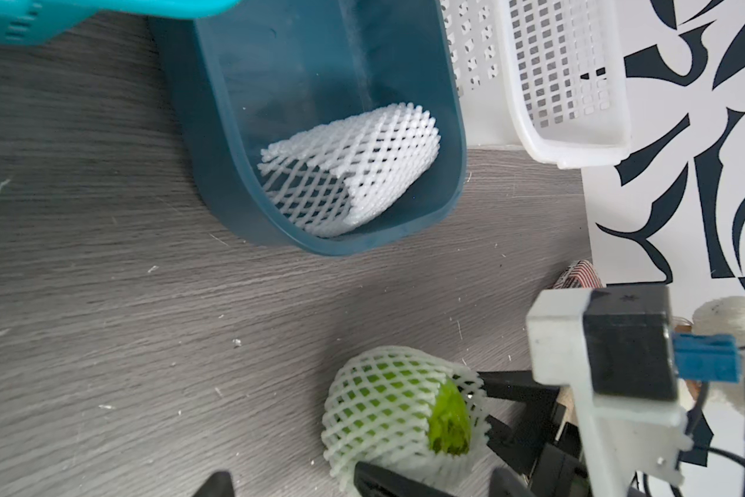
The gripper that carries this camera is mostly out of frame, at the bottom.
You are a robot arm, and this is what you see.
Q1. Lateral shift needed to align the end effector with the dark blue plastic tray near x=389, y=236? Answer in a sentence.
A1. Lining my fingers up with the dark blue plastic tray near x=389, y=236 takes a sideways move of 0.7 in right.

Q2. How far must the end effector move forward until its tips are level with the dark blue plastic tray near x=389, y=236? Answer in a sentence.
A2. In the gripper's forward direction, the gap from the tips to the dark blue plastic tray near x=389, y=236 measures 4.7 in.

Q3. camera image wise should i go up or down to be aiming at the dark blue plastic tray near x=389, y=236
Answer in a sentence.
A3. Going by the hand-eye camera, the hand must shift toward the dark blue plastic tray near x=389, y=236 up.

